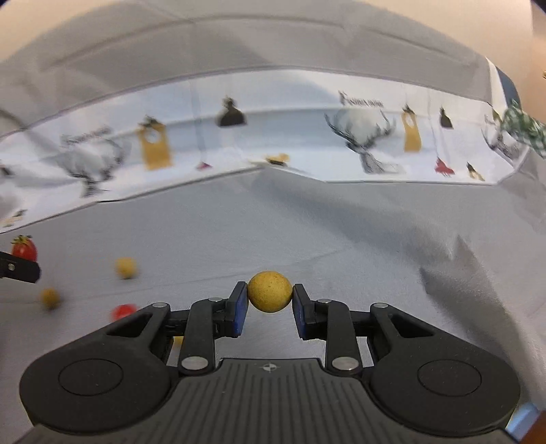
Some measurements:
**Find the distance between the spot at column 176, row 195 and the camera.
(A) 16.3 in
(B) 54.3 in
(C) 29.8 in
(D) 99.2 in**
(A)

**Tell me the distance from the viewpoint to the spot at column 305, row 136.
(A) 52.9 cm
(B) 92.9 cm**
(A)

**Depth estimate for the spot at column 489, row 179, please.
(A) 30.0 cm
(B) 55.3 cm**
(B)

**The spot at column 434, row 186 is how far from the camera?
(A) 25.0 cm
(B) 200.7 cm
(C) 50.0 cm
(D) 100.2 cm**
(C)

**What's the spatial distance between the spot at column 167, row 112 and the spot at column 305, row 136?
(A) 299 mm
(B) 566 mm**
(A)

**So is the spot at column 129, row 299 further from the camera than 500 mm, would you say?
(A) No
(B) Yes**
(A)

